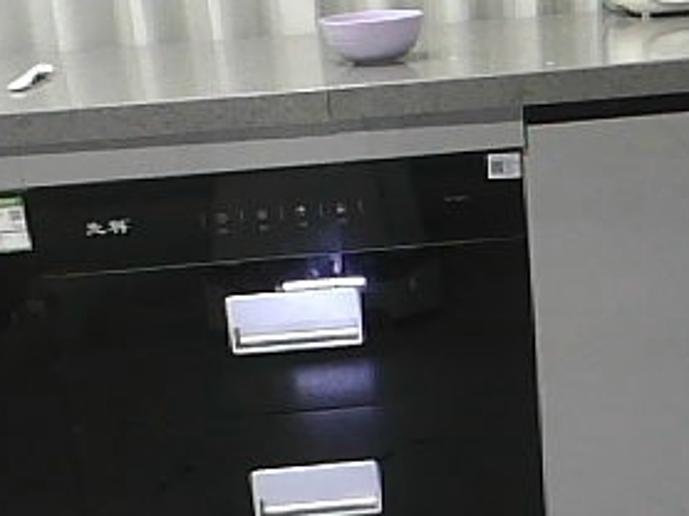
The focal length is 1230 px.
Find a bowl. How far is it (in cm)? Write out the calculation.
Pixel: (370, 35)
Edge pixels: (326, 39), (418, 33)
Size in pixels = √((418 - 326)² + (39 - 33)²) = 92 px
Real size ≈ 11.5 cm
Distance = focal length × real size / size in pixels = 1230 × 11.5 / 92 = 153.8 cm
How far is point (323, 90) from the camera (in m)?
1.42
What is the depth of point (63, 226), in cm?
147.4
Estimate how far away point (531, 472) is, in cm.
161.8
